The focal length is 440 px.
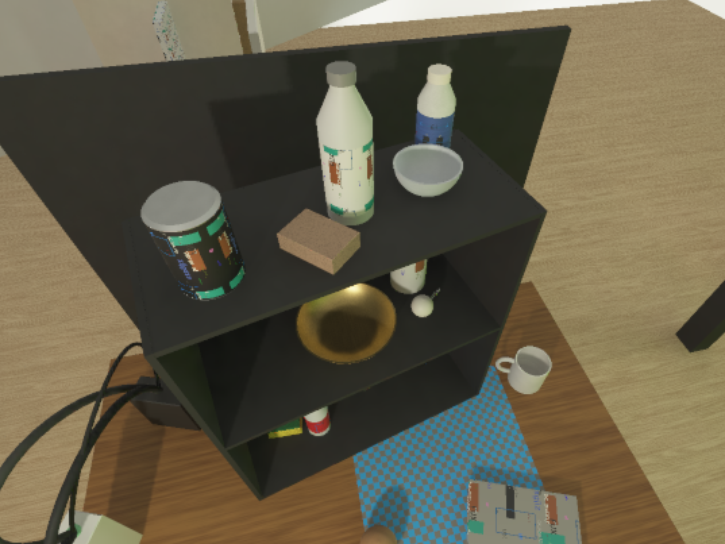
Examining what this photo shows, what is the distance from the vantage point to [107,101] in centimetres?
83.3

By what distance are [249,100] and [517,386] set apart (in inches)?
32.42

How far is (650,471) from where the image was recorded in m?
1.62

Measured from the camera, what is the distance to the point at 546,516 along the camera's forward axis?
79.2 centimetres

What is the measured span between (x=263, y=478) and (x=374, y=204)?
0.61 metres

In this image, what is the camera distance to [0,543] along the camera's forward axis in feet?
1.84

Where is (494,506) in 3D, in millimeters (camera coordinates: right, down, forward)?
(250, 442, 807)

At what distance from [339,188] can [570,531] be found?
74.3cm

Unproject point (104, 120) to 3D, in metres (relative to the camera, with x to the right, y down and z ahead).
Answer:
(-0.476, -0.279, 0.857)

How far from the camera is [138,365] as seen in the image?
107.0 centimetres

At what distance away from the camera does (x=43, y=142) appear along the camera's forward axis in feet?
2.84

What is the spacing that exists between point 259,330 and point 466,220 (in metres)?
0.42

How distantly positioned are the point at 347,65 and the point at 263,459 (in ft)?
2.50

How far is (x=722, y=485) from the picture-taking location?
5.171ft

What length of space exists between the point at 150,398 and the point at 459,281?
2.105 ft

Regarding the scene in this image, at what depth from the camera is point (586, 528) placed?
795mm

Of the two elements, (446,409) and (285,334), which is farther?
(446,409)

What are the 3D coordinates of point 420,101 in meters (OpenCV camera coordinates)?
(0.078, -0.226, 0.593)

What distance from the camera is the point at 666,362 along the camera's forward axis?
1.93 m

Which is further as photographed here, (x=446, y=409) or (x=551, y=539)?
(x=446, y=409)
